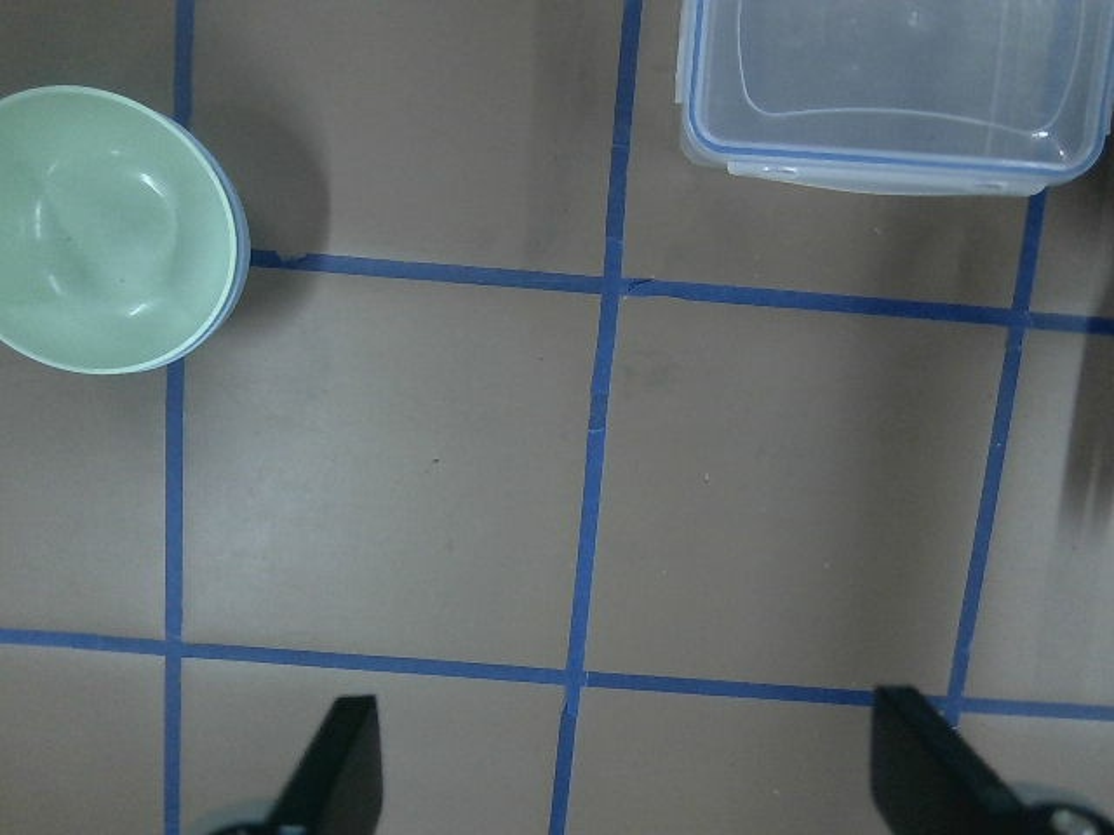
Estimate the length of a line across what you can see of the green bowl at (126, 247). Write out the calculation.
True size ≈ 13.2 cm
Opposite edges: (125, 100), (125, 371)
Size in the image = 371 − 100 = 271 px
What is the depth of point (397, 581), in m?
0.490
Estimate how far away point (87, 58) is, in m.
0.448
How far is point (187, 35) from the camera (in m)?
0.445
